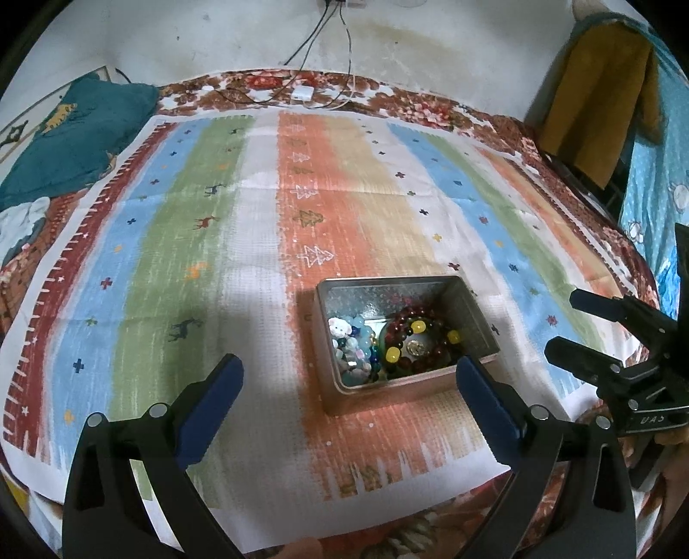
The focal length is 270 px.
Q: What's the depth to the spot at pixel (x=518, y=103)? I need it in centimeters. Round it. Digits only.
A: 94
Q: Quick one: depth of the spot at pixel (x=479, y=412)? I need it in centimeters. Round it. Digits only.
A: 8
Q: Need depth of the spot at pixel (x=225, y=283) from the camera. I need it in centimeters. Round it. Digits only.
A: 26
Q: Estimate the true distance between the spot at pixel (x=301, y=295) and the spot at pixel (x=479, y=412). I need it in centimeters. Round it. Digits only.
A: 21
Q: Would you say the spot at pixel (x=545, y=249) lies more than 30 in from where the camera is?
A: No
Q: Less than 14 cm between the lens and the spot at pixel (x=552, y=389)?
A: No
